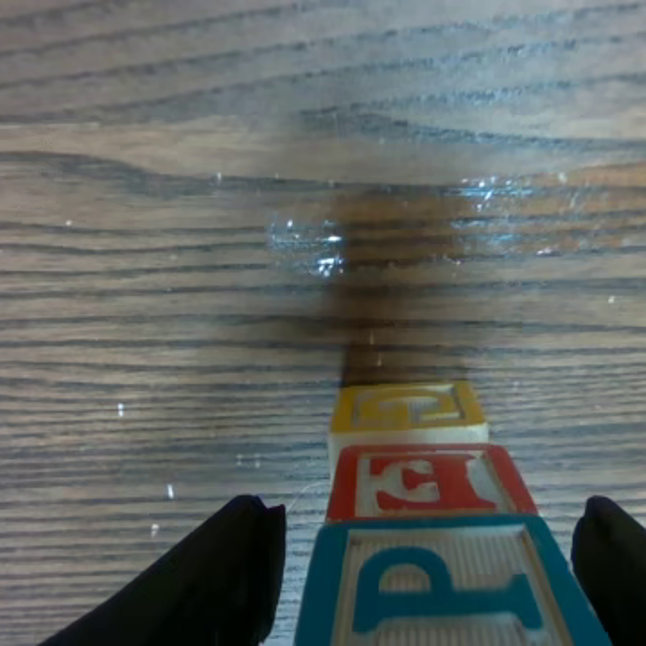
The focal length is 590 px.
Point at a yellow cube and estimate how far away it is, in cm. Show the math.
Location: (393, 413)
Endpoints: (328, 432), (476, 402)
Size in pixels = √((476 − 328)² + (432 − 402)²) = 151 px
Actual size ≈ 3.1 cm
Distance = focal length × actual size ÷ size in pixels = 590 × 3.1 ÷ 151 = 12.1 cm
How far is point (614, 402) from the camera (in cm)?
13.8
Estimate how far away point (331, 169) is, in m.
0.127
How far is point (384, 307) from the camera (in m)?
0.132
